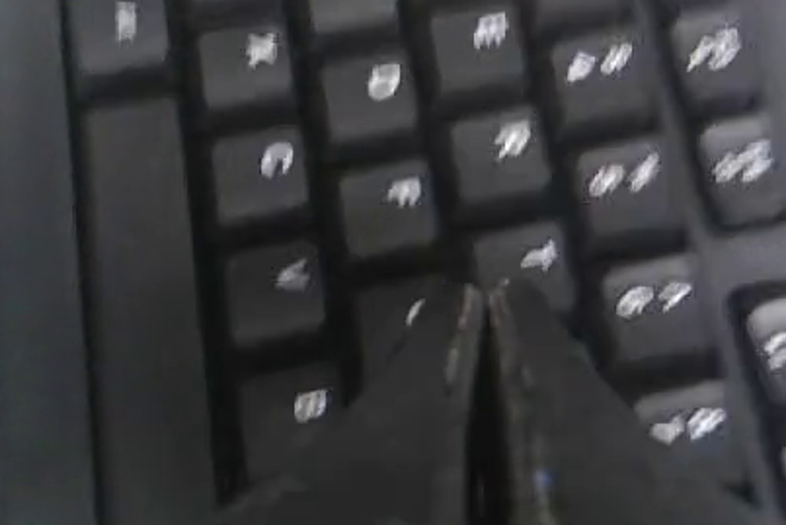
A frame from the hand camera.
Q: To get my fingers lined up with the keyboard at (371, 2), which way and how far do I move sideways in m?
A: Left: 0.017 m
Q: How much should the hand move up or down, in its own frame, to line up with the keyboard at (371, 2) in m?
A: Up: 0.039 m
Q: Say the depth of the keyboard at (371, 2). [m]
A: 0.158 m
